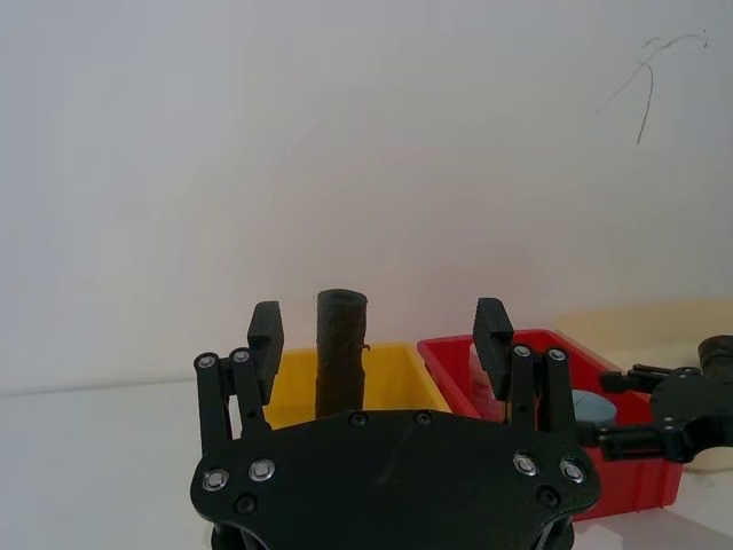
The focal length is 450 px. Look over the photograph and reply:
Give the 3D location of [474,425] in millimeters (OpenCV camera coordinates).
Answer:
(26, 35, 109)

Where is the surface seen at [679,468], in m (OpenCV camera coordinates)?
(0.262, 0.157, 0.374)

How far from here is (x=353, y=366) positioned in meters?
0.442

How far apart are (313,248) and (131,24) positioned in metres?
0.324

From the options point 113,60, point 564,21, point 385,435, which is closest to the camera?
point 385,435

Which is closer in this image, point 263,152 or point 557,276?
point 263,152

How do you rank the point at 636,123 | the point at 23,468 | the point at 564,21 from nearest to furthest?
the point at 23,468 < the point at 564,21 < the point at 636,123

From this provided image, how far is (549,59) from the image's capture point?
0.567 meters

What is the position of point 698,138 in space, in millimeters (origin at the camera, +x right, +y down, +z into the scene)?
(468, -201, 632)

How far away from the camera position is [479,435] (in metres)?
0.106

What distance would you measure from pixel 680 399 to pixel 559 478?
0.843 feet

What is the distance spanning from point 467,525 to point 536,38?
2.019ft

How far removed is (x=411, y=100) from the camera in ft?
1.832

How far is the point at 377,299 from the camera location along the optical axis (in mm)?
631

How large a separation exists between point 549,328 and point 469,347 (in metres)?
0.196

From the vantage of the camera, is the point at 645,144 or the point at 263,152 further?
the point at 645,144

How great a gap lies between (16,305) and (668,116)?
2.940 ft

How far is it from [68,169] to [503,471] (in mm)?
603

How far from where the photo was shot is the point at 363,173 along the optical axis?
578mm

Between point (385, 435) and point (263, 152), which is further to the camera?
point (263, 152)

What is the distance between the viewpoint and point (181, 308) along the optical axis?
1.955 ft

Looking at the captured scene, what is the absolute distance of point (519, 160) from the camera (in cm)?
60.1

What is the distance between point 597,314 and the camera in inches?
24.24
